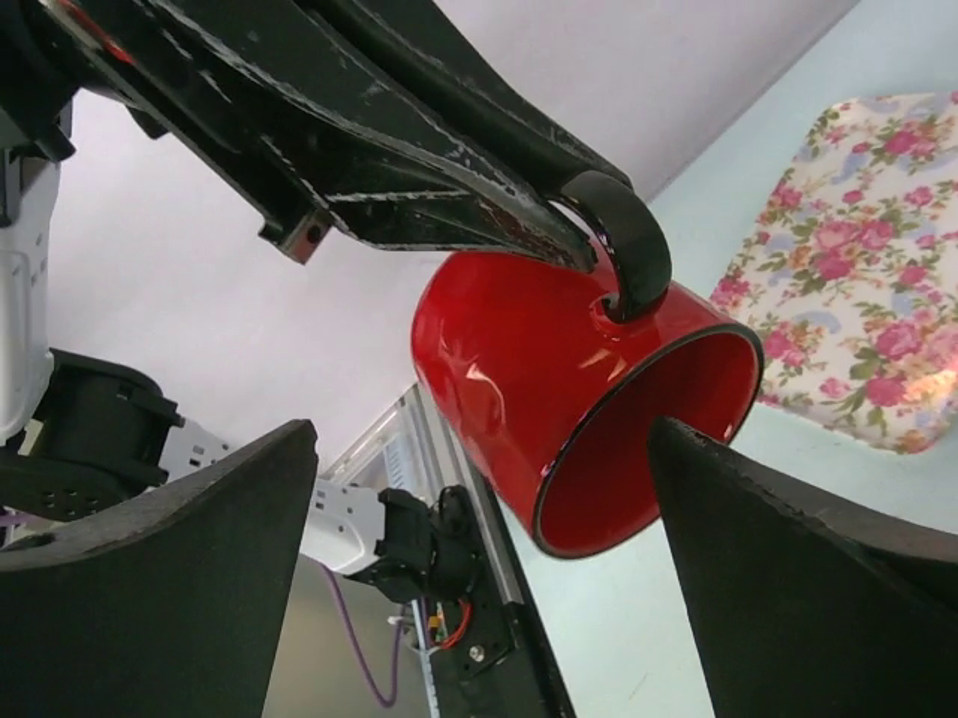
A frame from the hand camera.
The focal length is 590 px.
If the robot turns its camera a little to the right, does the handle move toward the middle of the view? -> yes
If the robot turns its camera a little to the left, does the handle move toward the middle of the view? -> no
